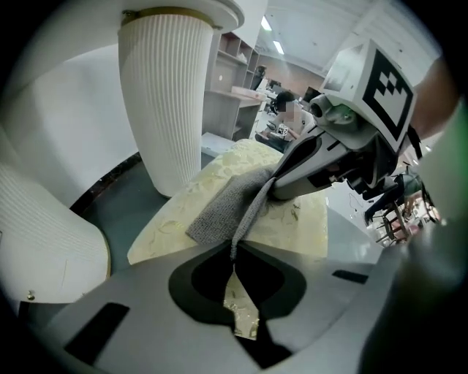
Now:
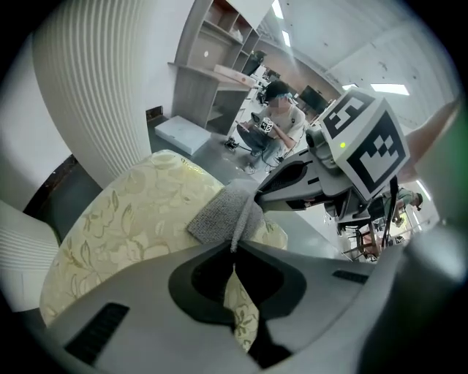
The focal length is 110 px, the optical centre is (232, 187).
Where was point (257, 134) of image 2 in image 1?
[274, 140]
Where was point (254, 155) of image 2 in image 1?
hidden
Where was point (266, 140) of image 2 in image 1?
[283, 144]
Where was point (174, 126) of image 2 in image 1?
[208, 140]
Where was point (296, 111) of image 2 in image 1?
[304, 113]
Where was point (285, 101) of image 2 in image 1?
[293, 107]
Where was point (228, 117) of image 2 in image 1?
[246, 129]
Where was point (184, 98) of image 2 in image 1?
[211, 117]
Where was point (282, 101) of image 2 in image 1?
[290, 107]
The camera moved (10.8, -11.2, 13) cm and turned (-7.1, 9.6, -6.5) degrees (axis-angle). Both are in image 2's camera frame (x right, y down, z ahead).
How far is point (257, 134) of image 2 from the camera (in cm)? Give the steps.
Match in image 1: (274, 140)
Lens distortion: small
Without the rotation = (274, 140) rotated by (7.1, -9.6, 6.5) degrees = (262, 130)
Disparity in x = 262 - 257 = 5 px, too small to triangulate
Estimated depth ≈ 112.9 cm
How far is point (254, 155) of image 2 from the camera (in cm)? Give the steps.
Match in image 1: hidden, so can't triangulate
Estimated depth ≈ 150.8 cm
